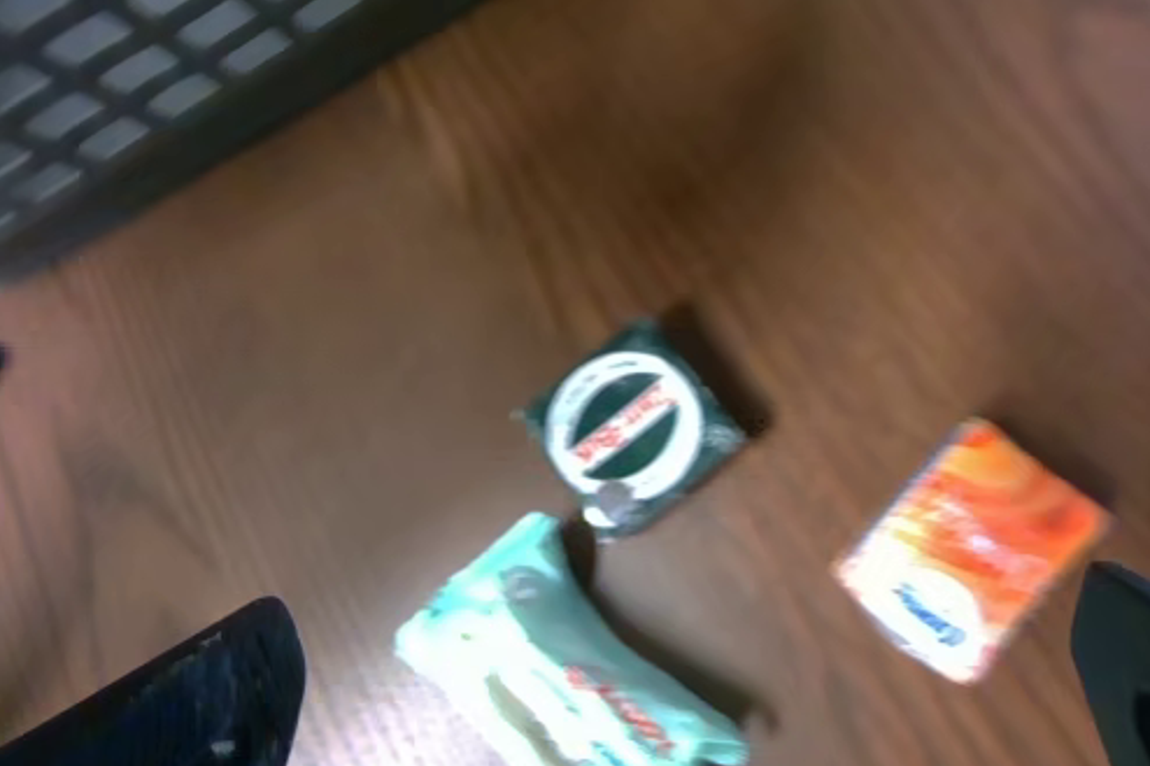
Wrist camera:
Would a 3.6cm slot accommodate the orange Kleenex tissue pack widthwise?
A. No
B. Yes
A
Wider than 3cm? I mean the green Zam-Buk tin.
A. No
B. Yes
B
The green Zam-Buk tin at pixel (x=632, y=424) to the orange Kleenex tissue pack at pixel (x=988, y=527), how far?
A. 6.0cm
B. 12.6cm
B
From the camera, how far is the green Zam-Buk tin?
A. 28.0cm
B. 47.1cm
A
I'm curious how long the orange Kleenex tissue pack is.
A. 7.4cm
B. 15.6cm
A
Give me the range from the camera to the orange Kleenex tissue pack.
A. 34.7cm
B. 49.2cm
C. 24.5cm
C
